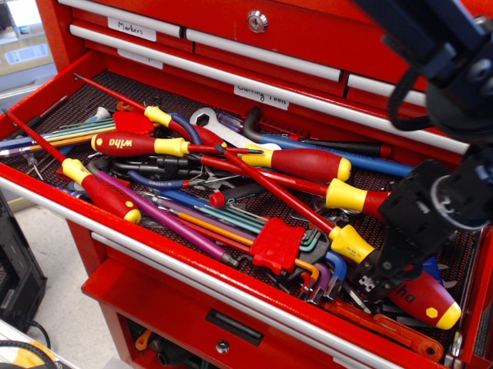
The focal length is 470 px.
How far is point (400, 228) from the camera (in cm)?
33.1
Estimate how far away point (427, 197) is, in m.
0.302
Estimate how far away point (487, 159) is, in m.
0.274
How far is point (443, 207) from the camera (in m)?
0.291
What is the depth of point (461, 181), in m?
0.286
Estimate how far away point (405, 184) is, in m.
0.311
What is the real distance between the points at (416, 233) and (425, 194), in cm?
3.4
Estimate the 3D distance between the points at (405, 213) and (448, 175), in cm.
3.8
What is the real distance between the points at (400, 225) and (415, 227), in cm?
1.3
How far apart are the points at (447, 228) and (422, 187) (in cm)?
3.1
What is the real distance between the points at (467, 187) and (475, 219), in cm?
2.4
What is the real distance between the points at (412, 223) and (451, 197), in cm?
3.6
